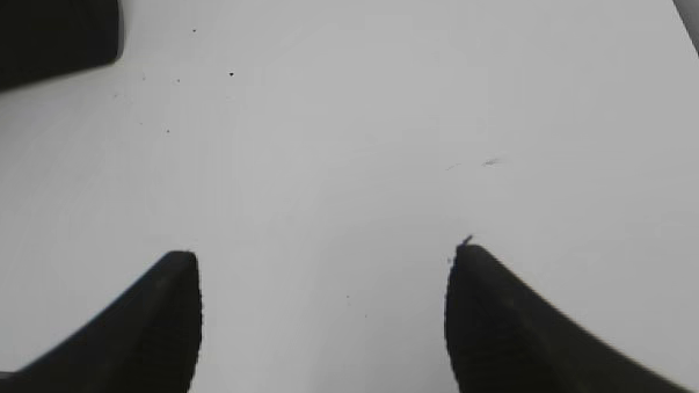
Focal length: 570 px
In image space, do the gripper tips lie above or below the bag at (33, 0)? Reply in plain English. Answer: In the picture, the gripper tips are below the bag at (33, 0).
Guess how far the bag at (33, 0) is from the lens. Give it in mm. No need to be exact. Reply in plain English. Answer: Relative to the camera, the bag at (33, 0) sits at a depth of 452 mm.
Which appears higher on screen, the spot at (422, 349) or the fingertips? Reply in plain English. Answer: The fingertips are higher in the image.
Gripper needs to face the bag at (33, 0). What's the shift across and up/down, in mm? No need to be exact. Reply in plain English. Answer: Lining the jaws up with the bag at (33, 0) requires a translation of 223 mm left and 12 mm up.
